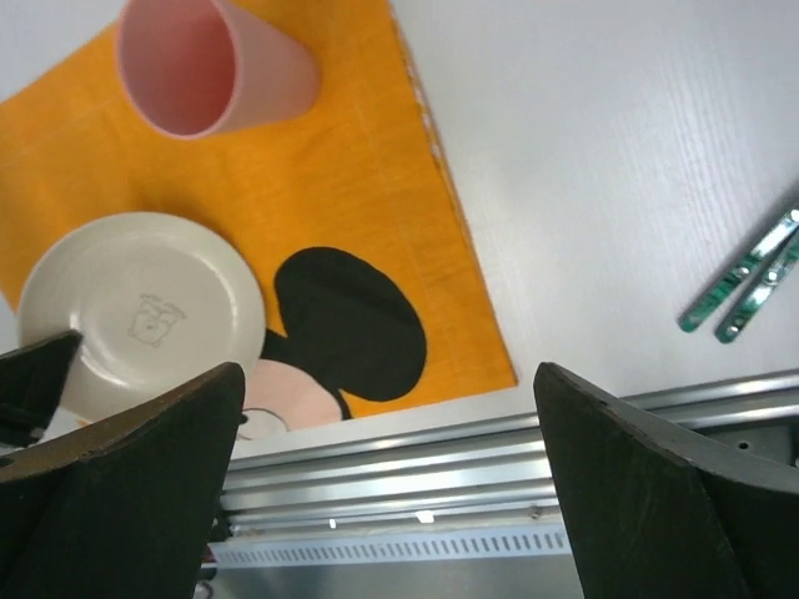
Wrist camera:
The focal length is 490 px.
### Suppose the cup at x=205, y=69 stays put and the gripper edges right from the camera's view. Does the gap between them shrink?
no

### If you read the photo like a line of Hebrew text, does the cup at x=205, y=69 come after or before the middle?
after

